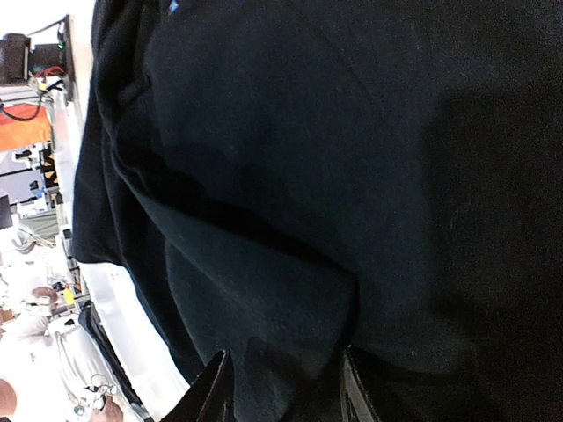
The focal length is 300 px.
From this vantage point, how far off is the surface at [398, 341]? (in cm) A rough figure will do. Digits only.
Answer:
8
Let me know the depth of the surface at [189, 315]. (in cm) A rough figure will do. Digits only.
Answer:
12
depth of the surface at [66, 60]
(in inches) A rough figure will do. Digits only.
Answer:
14
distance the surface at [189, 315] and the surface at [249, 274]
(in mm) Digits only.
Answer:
51
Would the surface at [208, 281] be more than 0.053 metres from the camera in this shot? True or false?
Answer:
True
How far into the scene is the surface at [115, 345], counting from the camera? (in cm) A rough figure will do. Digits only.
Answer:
54
